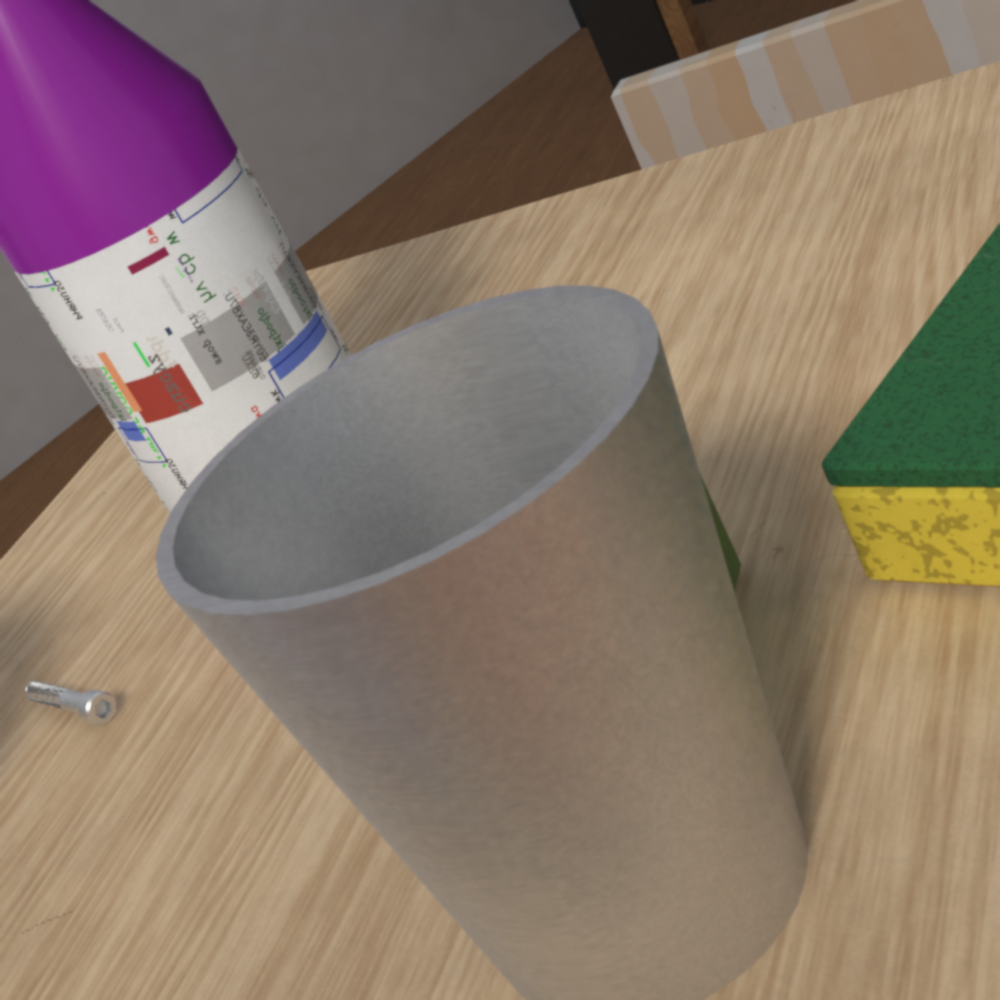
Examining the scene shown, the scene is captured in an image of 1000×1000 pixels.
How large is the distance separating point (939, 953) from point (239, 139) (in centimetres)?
332.2

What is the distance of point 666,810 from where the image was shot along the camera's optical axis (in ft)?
0.824

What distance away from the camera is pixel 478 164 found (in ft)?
11.389

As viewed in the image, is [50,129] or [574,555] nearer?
[574,555]

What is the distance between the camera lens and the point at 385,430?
294 mm

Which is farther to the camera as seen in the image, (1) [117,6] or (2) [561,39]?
(2) [561,39]

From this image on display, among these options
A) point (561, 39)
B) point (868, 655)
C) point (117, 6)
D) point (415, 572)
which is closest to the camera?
point (415, 572)

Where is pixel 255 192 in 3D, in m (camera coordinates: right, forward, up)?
(-0.061, 0.414, 0.077)

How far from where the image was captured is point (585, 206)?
61.9cm

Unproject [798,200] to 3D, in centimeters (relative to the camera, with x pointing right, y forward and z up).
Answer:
(9.7, 53.5, 9.7)

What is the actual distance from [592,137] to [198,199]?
2974 mm

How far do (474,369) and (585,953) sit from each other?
0.331ft

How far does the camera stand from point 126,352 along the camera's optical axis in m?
0.403

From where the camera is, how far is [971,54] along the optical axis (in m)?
1.412

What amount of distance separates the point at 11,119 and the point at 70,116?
0.014 metres

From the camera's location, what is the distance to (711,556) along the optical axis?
0.253m

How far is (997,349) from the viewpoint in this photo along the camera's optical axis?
1.118 ft
